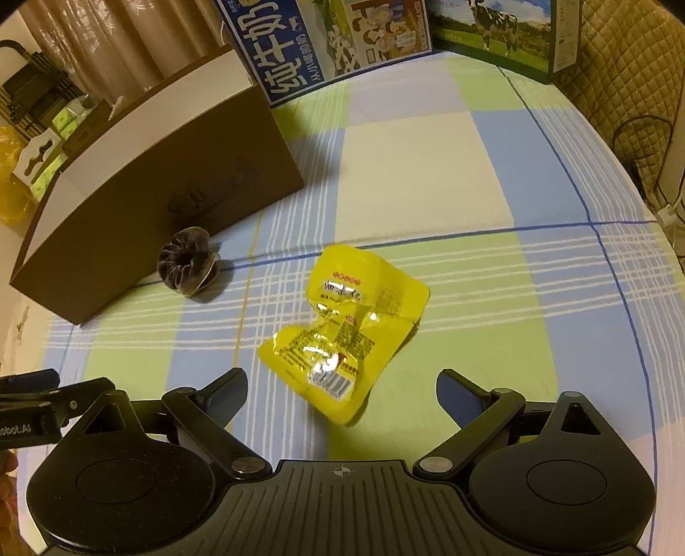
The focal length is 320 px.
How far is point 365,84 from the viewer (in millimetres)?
374

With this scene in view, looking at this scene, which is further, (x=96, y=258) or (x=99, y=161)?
(x=99, y=161)

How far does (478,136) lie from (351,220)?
16.6 cm

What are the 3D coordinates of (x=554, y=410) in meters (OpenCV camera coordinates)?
(0.058, 0.031, 0.070)

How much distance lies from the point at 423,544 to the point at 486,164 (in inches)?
11.71

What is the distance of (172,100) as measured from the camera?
1.153 feet

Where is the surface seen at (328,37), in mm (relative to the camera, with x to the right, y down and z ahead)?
(-19, -351, 332)

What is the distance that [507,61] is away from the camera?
317 millimetres

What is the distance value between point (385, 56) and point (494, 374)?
454 millimetres

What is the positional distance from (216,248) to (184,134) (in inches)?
4.67

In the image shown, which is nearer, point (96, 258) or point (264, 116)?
point (264, 116)

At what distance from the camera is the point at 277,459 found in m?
0.19

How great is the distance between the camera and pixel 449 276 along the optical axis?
21.9cm

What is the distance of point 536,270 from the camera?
0.20 meters

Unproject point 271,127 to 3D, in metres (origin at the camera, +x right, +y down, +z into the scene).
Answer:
(-0.057, -0.137, 0.232)

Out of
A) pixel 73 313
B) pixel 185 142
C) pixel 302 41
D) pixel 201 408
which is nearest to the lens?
pixel 201 408

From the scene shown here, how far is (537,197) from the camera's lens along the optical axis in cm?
22.8

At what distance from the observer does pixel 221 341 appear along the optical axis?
0.24 meters

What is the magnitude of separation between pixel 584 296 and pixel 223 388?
231 millimetres

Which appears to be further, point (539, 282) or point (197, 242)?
point (197, 242)

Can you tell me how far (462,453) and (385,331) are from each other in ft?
0.47

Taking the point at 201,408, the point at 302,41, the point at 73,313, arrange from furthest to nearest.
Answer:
the point at 302,41, the point at 73,313, the point at 201,408

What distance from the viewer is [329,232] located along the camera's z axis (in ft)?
0.86
